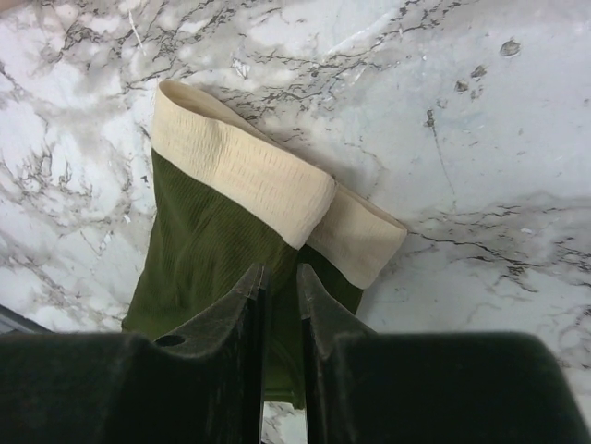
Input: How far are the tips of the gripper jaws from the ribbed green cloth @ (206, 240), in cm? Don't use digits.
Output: Seven centimetres
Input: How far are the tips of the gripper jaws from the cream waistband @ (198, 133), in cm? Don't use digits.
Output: Eight centimetres
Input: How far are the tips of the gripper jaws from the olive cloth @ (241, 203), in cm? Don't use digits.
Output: Five centimetres
